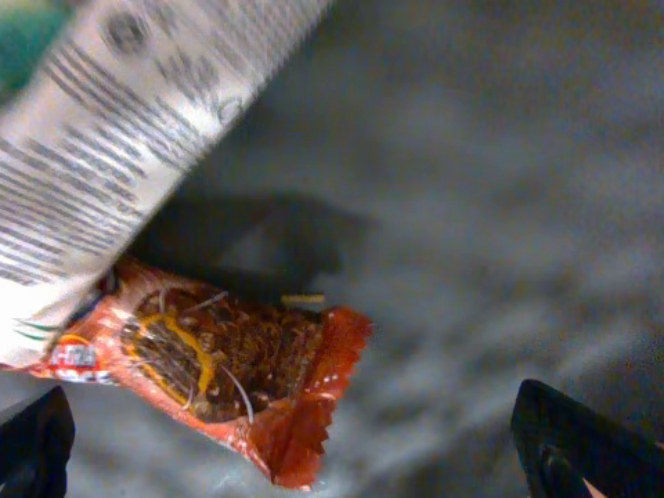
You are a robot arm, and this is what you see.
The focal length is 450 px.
Query: More than 300 millimeters between the camera and pixel (487,224)? Return JSON.
Result: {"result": false}
Query: please estimate depth for pixel (180,375)
(in millimeters) Return JSON.
Result: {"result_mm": 116}
Query: Which is closer: pixel (473,318), pixel (180,141)? Return JSON.
Result: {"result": "pixel (180,141)"}
Query: depth of pixel (204,422)
(in millimeters) Return JSON.
Result: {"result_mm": 117}
